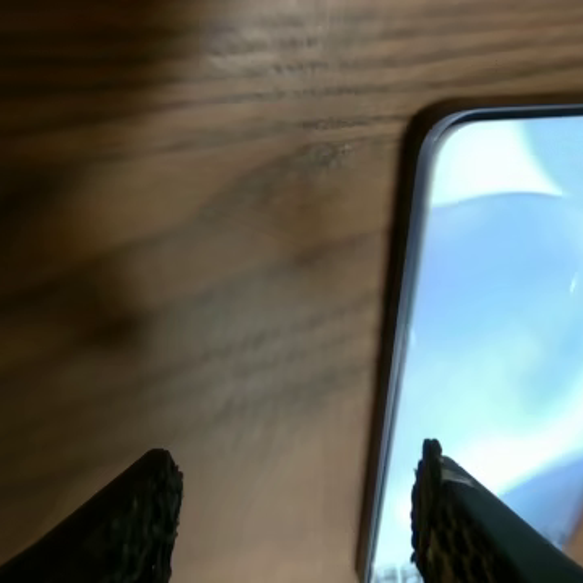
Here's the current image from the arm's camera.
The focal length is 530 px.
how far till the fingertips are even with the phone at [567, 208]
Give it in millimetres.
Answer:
29 millimetres
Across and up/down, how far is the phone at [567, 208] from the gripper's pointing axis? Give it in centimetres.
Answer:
Right by 5.3 centimetres, up by 4.2 centimetres
